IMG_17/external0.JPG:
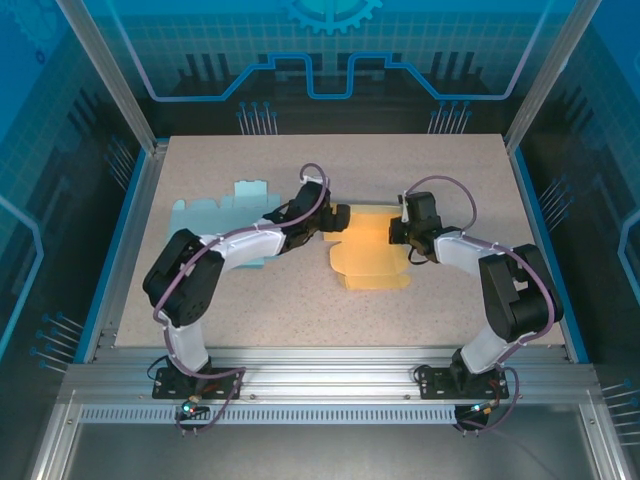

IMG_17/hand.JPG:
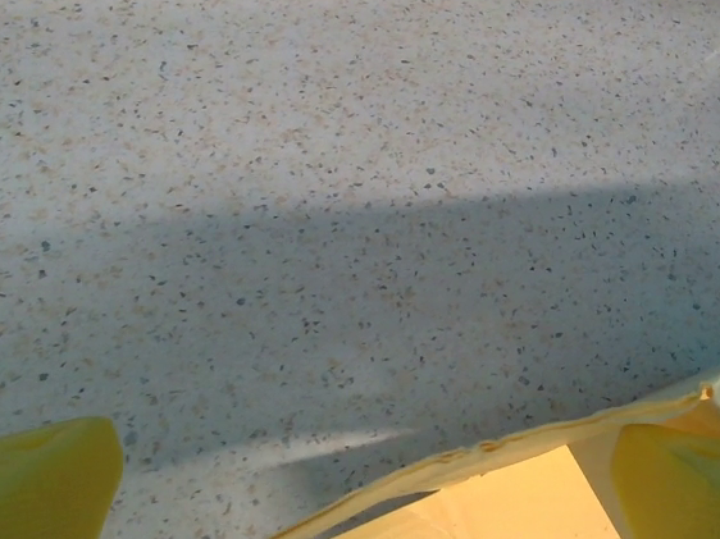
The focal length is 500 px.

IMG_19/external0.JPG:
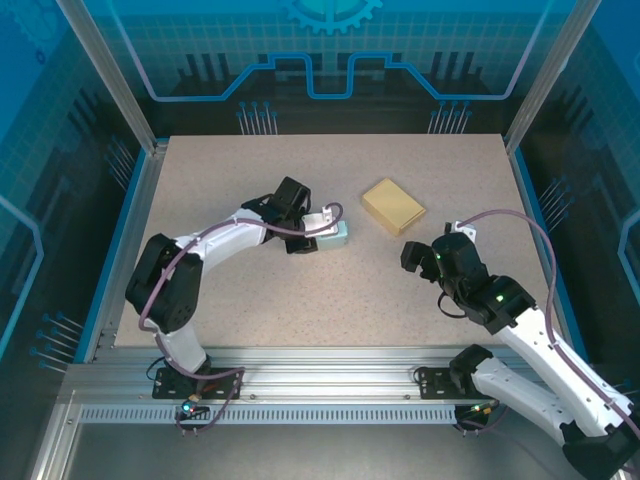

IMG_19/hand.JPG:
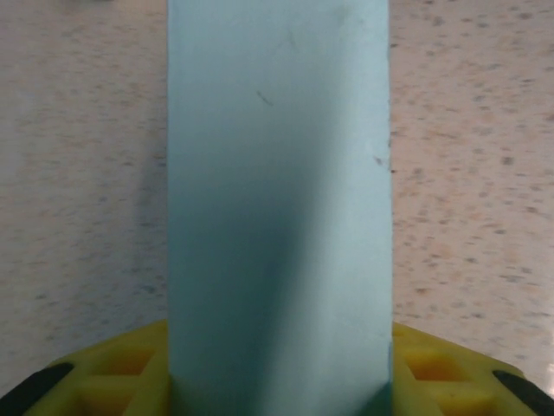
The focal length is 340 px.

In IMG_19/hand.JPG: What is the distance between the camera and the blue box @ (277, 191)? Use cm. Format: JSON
{"estimate_cm": 5.8}

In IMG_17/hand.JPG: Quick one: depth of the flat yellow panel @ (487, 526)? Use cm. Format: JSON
{"estimate_cm": 18.4}

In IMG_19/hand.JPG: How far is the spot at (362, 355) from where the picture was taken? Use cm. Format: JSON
{"estimate_cm": 5.8}

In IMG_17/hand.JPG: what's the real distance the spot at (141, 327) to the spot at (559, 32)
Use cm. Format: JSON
{"estimate_cm": 28.6}

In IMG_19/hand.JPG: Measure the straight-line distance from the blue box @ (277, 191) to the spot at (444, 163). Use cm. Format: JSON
{"estimate_cm": 12.3}

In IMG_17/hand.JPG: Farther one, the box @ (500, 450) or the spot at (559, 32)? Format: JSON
{"estimate": "spot at (559, 32)"}

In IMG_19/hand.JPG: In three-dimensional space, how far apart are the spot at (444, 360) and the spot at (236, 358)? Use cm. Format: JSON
{"estimate_cm": 4.0}

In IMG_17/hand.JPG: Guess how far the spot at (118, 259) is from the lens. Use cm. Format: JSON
{"estimate_cm": 19.9}

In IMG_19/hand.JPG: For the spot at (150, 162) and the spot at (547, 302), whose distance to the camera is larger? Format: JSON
{"estimate": "spot at (150, 162)"}

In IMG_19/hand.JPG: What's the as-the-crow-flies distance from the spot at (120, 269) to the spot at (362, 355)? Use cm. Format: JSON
{"estimate_cm": 17.9}

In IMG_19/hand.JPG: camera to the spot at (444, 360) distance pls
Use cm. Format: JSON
{"estimate_cm": 6.5}

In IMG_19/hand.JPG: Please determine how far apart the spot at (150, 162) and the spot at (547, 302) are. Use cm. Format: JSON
{"estimate_cm": 20.7}

